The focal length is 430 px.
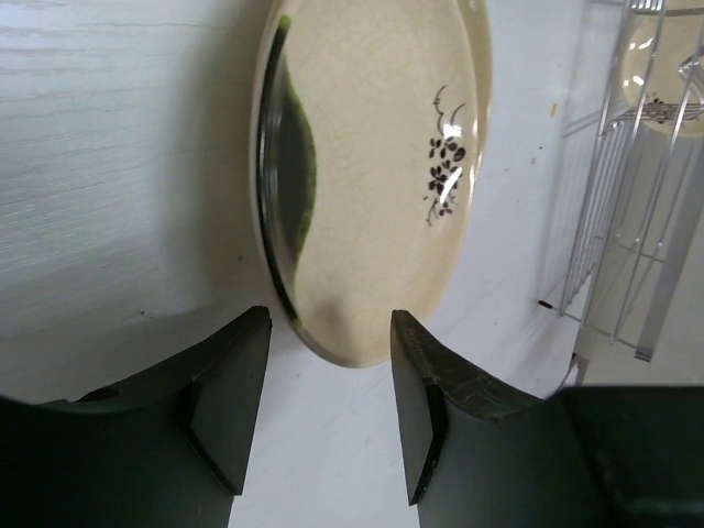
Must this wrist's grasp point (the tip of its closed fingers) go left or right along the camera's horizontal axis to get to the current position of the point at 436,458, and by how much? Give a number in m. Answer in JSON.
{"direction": "right", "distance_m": 0.021}

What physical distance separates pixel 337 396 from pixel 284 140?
0.440 feet

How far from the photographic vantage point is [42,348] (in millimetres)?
109

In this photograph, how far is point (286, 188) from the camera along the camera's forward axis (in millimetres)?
150

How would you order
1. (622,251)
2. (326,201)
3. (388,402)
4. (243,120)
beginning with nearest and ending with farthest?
(243,120), (326,201), (388,402), (622,251)

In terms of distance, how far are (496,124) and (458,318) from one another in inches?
5.38

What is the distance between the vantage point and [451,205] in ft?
0.75

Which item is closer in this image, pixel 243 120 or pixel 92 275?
pixel 92 275

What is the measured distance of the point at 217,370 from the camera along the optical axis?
9.3cm

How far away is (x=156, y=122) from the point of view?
0.12m

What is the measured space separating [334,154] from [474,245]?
0.557 ft

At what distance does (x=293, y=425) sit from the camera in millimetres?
200

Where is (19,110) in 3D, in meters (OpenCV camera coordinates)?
(-0.070, -0.034, 0.092)

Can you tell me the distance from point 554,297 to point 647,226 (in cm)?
20.7

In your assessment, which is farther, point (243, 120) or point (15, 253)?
point (243, 120)

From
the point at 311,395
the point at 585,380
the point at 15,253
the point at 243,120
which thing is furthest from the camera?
the point at 585,380

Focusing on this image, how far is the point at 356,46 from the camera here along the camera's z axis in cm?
15.8

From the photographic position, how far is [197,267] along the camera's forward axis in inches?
5.41

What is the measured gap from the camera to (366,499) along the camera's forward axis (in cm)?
28.5

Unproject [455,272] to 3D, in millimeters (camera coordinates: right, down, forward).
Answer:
(75, 3, 290)

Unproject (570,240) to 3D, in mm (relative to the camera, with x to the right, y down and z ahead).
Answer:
(278, -34, 526)

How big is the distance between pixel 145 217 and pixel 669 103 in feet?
1.67

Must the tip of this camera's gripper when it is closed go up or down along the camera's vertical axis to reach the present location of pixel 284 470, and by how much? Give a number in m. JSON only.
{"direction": "down", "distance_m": 0.079}

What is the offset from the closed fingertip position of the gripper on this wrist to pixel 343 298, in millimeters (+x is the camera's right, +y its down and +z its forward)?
(5, -4, 40)

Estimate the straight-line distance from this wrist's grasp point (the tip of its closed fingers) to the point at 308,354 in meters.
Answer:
0.05

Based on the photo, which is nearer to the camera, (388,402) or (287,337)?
(287,337)

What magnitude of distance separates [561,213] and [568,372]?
19.62 inches
